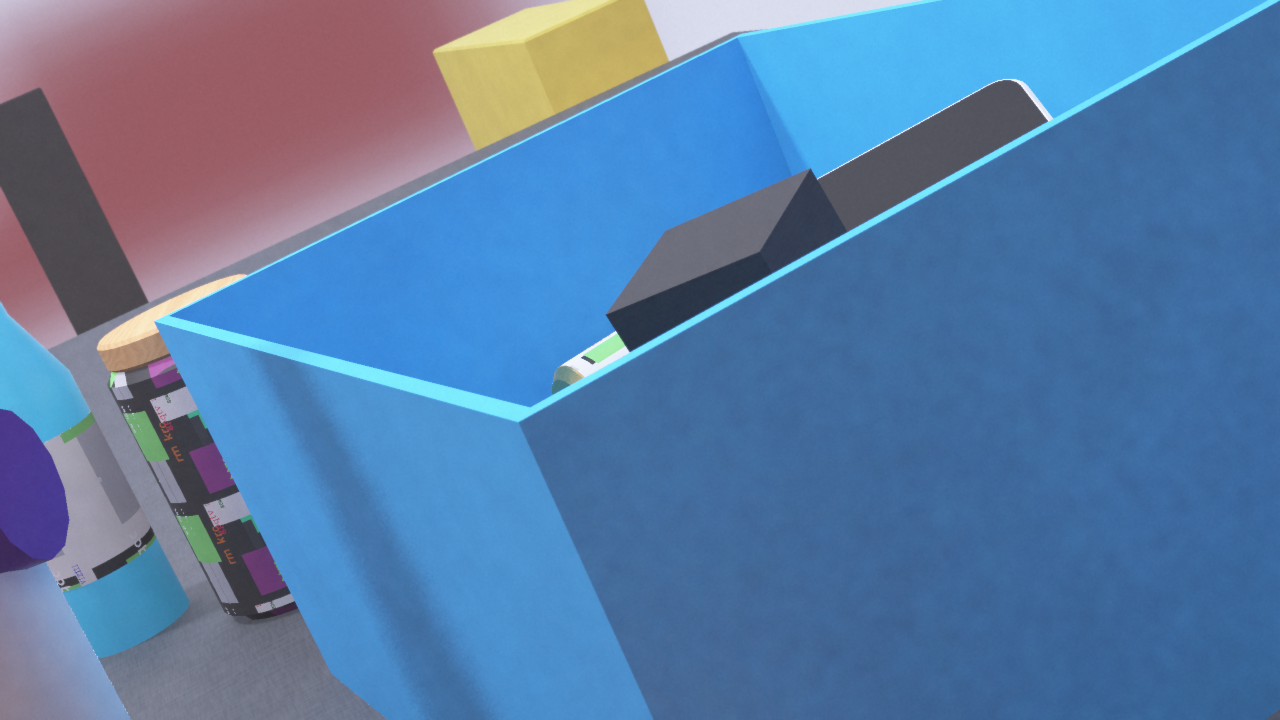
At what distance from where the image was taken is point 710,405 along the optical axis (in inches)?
15.75

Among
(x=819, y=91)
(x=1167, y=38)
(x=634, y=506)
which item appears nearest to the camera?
(x=634, y=506)

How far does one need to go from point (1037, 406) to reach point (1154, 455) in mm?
39

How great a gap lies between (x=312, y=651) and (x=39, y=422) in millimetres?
200

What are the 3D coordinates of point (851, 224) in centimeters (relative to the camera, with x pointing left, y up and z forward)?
(-6.8, 4.3, 58.1)

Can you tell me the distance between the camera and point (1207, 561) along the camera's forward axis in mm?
466

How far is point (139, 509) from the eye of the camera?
947 mm

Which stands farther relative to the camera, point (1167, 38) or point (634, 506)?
point (1167, 38)

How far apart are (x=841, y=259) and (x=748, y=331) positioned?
1.13 inches

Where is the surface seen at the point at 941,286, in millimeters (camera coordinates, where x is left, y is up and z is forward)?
(-70, 17, 424)

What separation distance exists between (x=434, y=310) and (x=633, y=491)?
0.406 metres

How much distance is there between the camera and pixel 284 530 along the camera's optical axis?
0.709 meters

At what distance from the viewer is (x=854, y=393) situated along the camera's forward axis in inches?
16.38

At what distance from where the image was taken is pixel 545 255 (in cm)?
80.7

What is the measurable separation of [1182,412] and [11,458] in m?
0.393

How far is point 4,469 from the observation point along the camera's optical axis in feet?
2.038

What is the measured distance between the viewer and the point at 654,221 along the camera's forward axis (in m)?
0.829

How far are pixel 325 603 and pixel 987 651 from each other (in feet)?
1.118

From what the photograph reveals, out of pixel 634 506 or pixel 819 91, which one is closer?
pixel 634 506

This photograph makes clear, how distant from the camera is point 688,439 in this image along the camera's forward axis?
1.307 ft

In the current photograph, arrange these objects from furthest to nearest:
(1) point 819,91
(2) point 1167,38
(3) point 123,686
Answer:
(3) point 123,686, (1) point 819,91, (2) point 1167,38

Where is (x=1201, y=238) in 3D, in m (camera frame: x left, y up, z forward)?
(-0.141, 0.031, 0.457)
